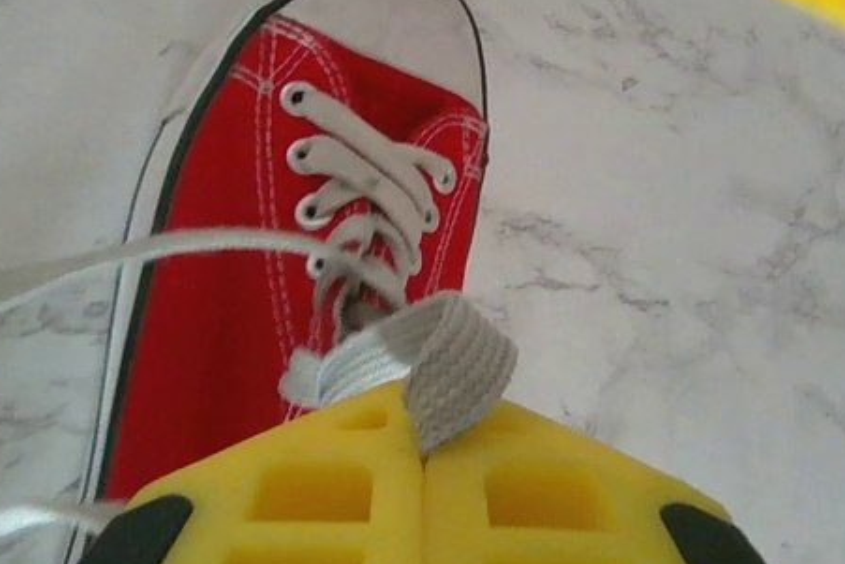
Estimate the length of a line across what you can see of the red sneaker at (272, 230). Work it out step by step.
Physical span ~ 8.8 cm
Edge pixels: (133, 206), (463, 264)
Apparent span = sqrt((463 - 133)**2 + (264 - 206)**2) = 335 px
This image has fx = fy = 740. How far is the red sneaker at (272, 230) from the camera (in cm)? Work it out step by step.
Depth = focal length * physical span / apparent span = 740 * 8.8 / 335 = 19.4 cm
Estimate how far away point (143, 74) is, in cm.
20.7
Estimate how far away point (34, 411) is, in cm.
16.1
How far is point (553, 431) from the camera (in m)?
0.08
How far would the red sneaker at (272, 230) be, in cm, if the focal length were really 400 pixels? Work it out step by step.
Depth = focal length * physical span / apparent span = 400 * 8.8 / 335 = 10.5 cm
